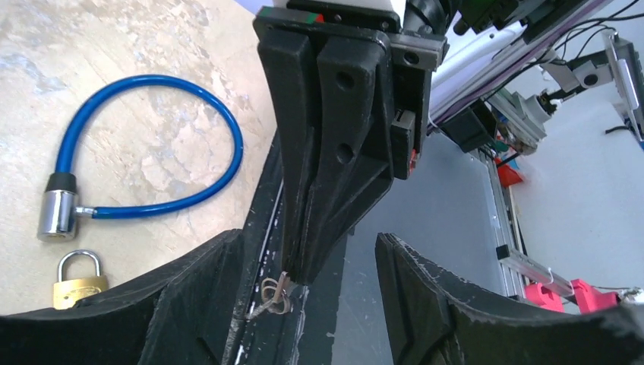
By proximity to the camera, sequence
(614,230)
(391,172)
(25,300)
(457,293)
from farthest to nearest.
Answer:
1. (614,230)
2. (25,300)
3. (391,172)
4. (457,293)

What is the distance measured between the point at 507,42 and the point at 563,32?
5.9 cm

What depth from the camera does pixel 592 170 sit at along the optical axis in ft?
7.562

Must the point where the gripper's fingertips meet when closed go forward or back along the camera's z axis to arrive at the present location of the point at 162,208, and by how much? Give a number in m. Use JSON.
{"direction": "forward", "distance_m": 0.192}

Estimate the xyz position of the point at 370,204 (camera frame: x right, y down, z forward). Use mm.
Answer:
(25, 11, 188)

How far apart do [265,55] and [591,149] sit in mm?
3008

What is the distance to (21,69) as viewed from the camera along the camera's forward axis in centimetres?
33.2

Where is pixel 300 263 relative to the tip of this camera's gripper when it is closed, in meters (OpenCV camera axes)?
(-0.006, 0.015, 0.017)

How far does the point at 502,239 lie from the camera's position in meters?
0.747

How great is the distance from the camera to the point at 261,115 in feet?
1.647

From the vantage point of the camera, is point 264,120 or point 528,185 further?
point 528,185

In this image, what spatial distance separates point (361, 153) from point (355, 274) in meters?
0.320

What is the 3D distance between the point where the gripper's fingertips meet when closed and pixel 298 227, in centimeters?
1.5

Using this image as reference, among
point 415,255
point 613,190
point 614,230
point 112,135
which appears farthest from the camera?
point 613,190

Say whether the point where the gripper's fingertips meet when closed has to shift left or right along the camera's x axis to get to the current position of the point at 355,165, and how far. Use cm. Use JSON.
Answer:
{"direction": "right", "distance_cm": 2.2}

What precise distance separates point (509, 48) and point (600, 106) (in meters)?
2.808

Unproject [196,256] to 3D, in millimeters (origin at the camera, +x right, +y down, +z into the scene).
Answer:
(-43, 23, 106)

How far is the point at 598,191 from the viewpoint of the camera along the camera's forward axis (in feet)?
7.238

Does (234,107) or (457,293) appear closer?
(457,293)

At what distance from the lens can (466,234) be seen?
67.1 centimetres

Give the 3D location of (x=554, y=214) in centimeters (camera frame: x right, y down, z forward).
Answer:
(163.8, 21.1, 233.2)

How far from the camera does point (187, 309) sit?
0.290 feet

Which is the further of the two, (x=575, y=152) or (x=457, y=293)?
(x=575, y=152)

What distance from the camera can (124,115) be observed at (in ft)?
1.226

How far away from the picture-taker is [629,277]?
1863 mm

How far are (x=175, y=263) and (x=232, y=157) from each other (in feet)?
1.128

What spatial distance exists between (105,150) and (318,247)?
0.988ft
